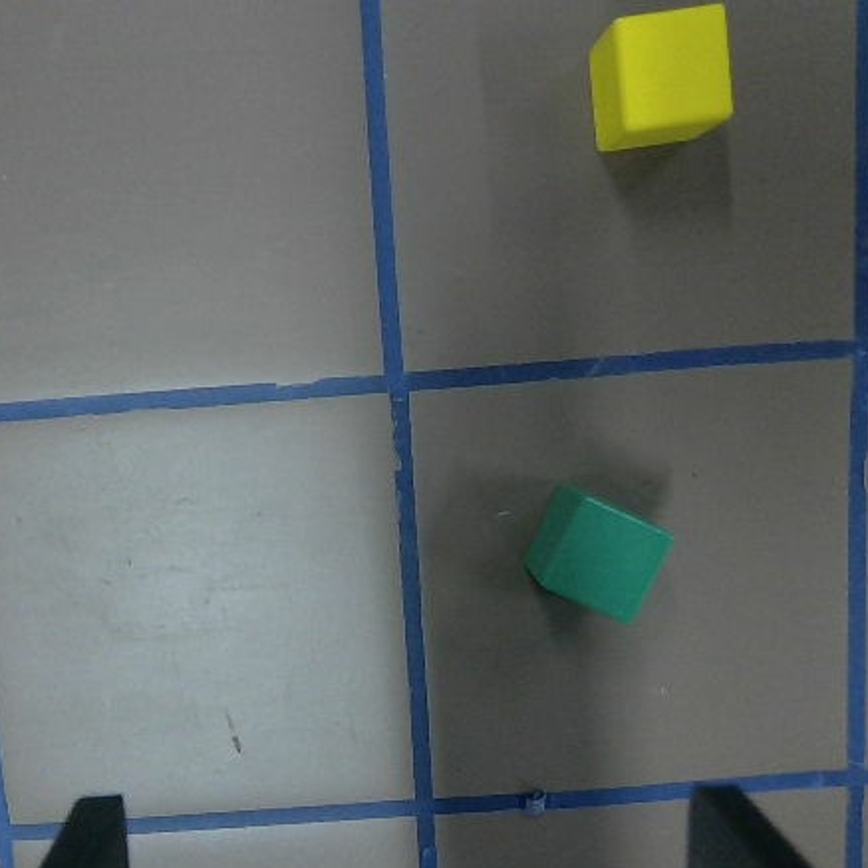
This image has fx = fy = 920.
The green block at pixel 600,553: how wide? 2.5 inches.
Calculate the distance from the green block at pixel 600,553 to the yellow block at pixel 660,74. 8.7 inches.
Guess how far the yellow block at pixel 660,74 is from the lens. 16.3 inches.
